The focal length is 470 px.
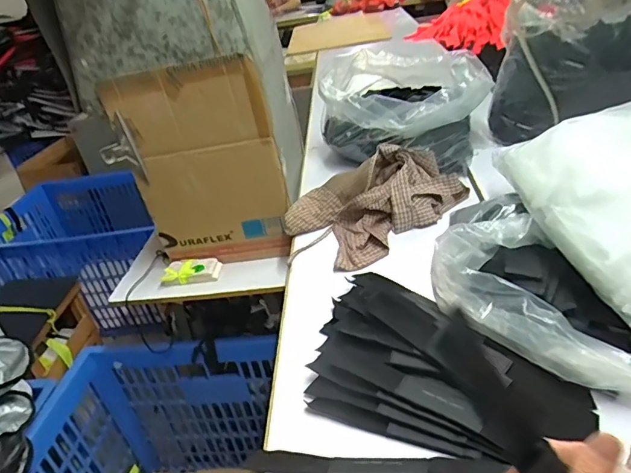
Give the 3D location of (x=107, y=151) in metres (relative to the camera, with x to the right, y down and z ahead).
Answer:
(-0.397, -0.163, 0.905)

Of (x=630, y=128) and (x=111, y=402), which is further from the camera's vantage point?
(x=111, y=402)

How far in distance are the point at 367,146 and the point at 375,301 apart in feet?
1.717

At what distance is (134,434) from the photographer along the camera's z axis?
4.291 feet

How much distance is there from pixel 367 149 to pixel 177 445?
0.972 m

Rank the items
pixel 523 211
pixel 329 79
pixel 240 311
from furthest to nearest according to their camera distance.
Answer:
pixel 240 311 > pixel 329 79 > pixel 523 211

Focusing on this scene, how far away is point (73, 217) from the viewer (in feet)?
7.458

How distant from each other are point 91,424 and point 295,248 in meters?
0.716

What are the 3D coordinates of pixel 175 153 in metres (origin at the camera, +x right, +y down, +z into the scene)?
(-0.275, -0.163, 0.929)

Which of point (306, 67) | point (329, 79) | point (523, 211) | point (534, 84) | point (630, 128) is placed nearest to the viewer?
point (630, 128)

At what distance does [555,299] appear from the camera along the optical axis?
640mm

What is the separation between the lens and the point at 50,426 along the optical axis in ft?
3.396

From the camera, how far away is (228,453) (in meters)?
1.342

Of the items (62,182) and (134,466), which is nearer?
(134,466)

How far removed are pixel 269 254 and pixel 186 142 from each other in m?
0.290

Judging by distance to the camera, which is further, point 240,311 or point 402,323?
point 240,311

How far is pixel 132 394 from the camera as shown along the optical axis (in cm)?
123.2

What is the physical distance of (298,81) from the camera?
2054 mm

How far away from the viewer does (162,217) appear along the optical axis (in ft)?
3.270

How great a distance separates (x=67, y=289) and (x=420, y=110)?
1231mm

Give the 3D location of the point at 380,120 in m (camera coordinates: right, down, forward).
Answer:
(0.146, -0.260, 1.066)

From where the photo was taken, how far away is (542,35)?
99.9cm

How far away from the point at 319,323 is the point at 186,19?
55.4 centimetres
